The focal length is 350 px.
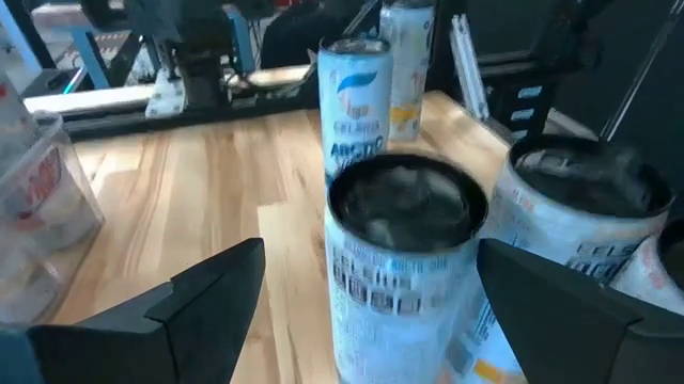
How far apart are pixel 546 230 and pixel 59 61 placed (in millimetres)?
3767

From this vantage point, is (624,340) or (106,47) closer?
(624,340)

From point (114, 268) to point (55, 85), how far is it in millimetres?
1674

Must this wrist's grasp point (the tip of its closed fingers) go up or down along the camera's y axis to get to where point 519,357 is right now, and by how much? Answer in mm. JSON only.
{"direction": "down", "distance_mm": 22}

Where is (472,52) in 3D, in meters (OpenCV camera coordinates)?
(0.184, -0.205, 0.495)

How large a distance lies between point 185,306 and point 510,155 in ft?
0.411

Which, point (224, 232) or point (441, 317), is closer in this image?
point (441, 317)

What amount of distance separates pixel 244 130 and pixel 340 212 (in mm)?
399

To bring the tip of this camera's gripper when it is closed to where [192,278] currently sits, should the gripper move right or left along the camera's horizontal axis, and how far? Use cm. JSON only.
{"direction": "left", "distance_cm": 4.3}

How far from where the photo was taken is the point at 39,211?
27.6cm

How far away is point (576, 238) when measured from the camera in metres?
0.115

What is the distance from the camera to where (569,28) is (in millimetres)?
577

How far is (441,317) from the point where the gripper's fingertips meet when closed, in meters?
0.035

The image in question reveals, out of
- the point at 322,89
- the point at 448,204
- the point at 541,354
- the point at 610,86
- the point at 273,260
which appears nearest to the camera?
the point at 541,354

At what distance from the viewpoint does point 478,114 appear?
0.489 metres

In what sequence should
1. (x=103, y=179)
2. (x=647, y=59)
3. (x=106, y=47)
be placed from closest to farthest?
(x=103, y=179), (x=106, y=47), (x=647, y=59)

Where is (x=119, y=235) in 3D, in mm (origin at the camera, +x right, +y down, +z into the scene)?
(-213, 38, 325)

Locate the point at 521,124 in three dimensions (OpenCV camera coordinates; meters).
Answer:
(0.324, -0.131, 0.633)

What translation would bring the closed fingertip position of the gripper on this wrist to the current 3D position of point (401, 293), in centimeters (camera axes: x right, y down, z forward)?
(0.8, 1.2, 0.0)

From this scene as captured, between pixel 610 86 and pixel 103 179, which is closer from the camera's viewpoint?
pixel 103 179

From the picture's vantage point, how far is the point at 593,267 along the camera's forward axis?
0.118 m

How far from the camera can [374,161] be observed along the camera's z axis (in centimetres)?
12.8

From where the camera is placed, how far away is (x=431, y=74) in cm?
54.8

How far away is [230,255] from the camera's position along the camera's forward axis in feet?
0.296

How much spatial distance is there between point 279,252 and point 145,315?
9.77 inches

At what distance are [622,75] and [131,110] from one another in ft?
7.549

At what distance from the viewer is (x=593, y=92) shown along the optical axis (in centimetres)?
200.1
